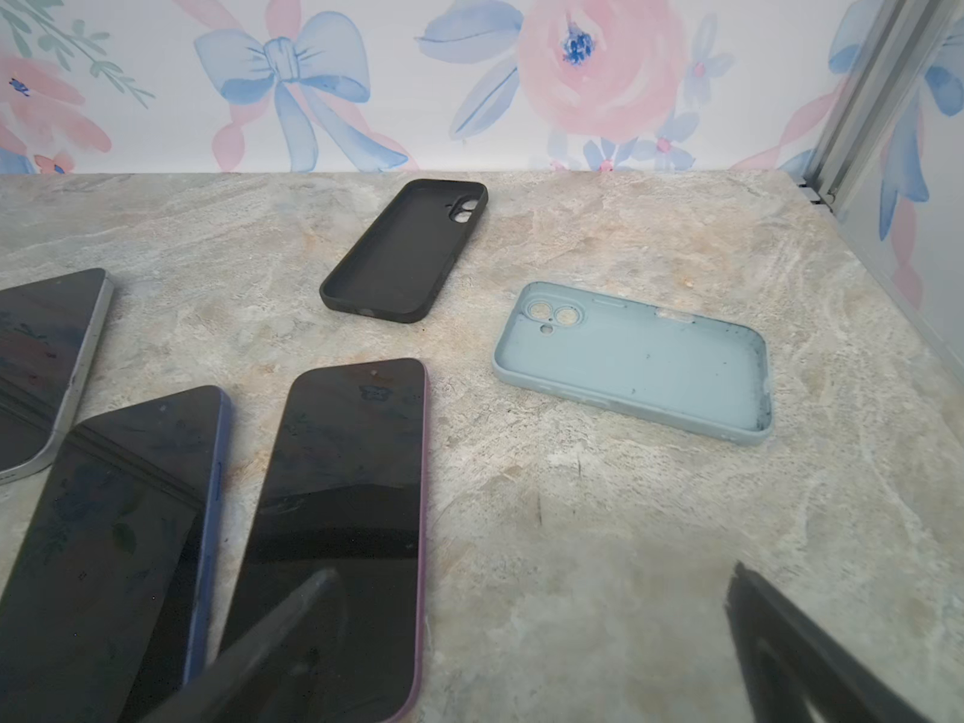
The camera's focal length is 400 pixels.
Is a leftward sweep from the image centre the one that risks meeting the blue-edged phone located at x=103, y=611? yes
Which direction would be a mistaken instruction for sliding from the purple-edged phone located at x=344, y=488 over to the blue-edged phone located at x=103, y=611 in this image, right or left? right
